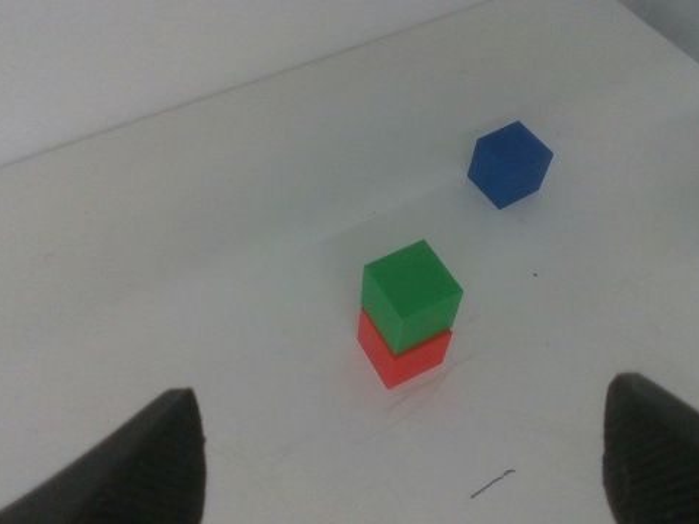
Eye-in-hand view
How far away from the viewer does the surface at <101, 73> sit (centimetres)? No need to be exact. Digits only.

62

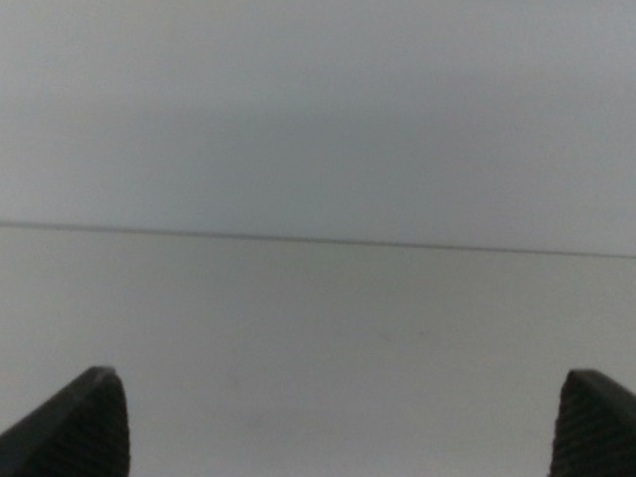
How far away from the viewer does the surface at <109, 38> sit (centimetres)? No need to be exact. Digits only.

51

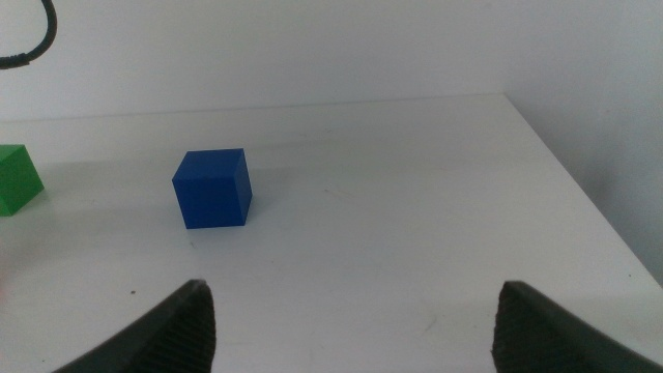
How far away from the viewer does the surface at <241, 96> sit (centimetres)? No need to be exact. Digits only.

65

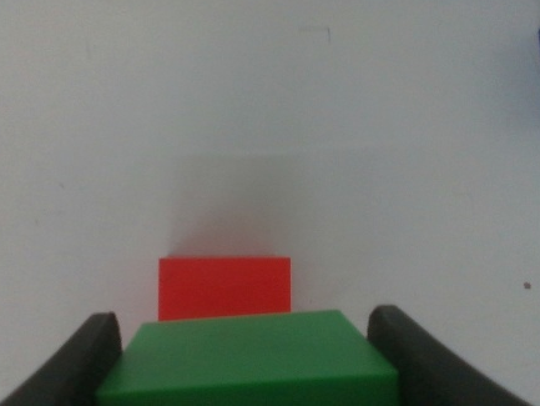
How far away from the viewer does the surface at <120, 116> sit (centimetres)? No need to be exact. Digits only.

26

